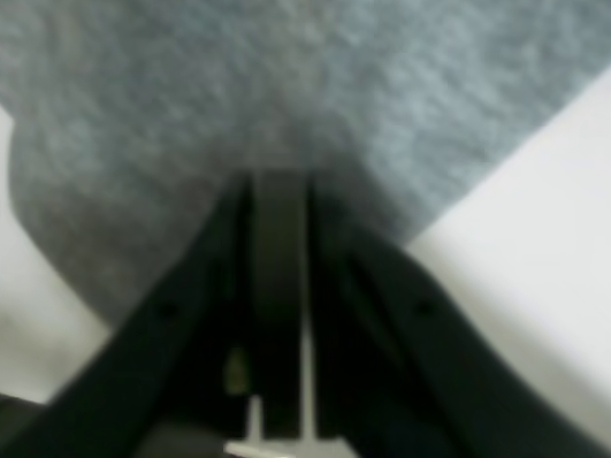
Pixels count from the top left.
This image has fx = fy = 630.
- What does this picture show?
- A blurry close-up shows a piece of grey cloth lying on a pale surface, with a dark gripper reaching in from the bottom.
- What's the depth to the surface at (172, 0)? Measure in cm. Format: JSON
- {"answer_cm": 12}
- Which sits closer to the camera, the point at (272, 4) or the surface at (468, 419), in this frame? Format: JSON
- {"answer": "surface at (468, 419)"}
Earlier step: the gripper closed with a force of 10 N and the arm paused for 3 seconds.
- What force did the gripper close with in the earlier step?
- The gripper closed with a force of 10 N.
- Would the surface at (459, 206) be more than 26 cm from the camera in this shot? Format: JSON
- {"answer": false}
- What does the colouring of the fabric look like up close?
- It has a mottled, heathered look with lighter and darker flecks.
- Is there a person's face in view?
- No, there is no face in view.
